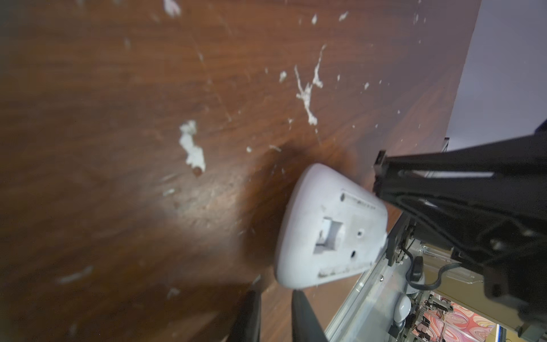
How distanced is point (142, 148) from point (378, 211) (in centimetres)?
12.4

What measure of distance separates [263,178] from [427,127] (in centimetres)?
35.2

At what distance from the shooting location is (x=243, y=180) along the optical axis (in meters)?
0.081

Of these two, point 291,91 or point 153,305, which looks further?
point 291,91

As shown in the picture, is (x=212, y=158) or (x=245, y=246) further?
(x=245, y=246)

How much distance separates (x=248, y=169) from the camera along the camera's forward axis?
8.1 cm

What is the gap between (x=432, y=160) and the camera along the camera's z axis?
0.125 metres

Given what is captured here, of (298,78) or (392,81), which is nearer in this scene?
(298,78)

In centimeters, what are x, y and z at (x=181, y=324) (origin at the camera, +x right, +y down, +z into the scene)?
(-3.7, 5.3, 7.6)

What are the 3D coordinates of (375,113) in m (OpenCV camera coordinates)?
(0.083, -0.051, 0.156)

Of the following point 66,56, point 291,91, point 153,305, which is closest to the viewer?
point 66,56

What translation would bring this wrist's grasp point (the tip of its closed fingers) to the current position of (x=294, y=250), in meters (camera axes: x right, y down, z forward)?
(0.009, -0.023, -0.014)

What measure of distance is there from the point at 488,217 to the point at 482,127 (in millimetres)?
556

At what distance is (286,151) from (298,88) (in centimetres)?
2.8

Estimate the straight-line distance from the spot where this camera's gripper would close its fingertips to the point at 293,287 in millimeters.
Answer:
12

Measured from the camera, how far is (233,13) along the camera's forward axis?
6.3cm

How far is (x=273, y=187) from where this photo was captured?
94mm

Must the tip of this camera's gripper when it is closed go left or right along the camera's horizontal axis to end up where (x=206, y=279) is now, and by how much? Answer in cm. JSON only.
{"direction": "left", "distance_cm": 2.8}

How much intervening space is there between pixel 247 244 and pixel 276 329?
74mm

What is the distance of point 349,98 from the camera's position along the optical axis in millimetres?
123

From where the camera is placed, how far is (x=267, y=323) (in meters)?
0.118

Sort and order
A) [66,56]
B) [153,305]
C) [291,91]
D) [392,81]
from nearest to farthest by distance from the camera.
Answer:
1. [66,56]
2. [153,305]
3. [291,91]
4. [392,81]

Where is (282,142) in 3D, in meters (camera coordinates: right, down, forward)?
(0.004, -0.017, 0.092)

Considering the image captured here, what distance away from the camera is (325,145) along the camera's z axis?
11.8 centimetres

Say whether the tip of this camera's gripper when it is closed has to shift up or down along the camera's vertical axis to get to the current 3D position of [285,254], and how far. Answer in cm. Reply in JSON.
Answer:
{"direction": "up", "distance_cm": 2.1}

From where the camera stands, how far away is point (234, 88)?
0.069 meters

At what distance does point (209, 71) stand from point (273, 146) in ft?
0.124
